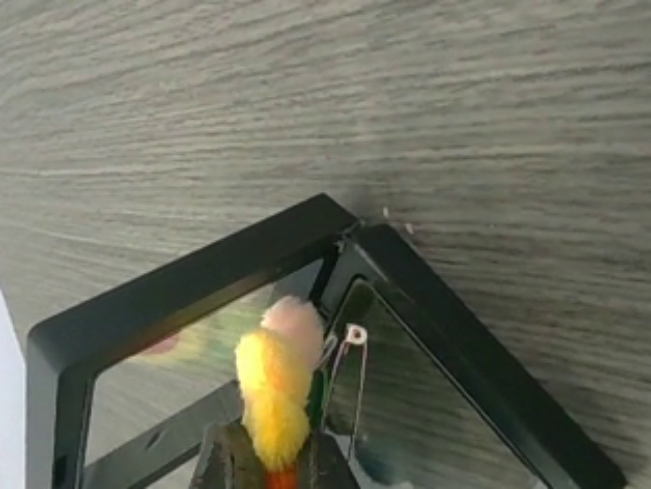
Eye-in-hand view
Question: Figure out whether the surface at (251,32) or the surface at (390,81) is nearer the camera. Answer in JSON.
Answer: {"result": "surface at (390,81)"}

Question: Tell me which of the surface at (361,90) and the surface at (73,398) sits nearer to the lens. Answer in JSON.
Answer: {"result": "surface at (73,398)"}

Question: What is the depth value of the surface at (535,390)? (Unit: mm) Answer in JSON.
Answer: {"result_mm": 148}

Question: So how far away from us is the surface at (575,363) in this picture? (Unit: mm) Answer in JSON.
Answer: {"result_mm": 141}

